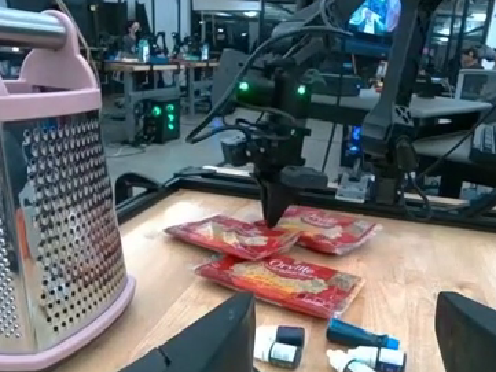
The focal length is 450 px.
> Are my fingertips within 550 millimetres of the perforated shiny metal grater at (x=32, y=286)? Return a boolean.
true
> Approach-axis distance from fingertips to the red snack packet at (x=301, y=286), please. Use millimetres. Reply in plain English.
The forward offset of the red snack packet at (x=301, y=286) from the gripper's fingertips along the approach axis is 325 millimetres.
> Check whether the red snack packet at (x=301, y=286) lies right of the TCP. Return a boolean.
false
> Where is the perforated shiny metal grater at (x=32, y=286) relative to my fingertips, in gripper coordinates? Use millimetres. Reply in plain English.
The TCP reaches the perforated shiny metal grater at (x=32, y=286) after a tool-frame translation of 201 millimetres to the left, 88 millimetres down and 181 millimetres forward.
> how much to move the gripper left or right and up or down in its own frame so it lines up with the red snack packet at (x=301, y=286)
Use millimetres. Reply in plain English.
In the gripper frame, pointing the fingers straight at the red snack packet at (x=301, y=286) calls for a shift of 13 millimetres to the left and 161 millimetres down.
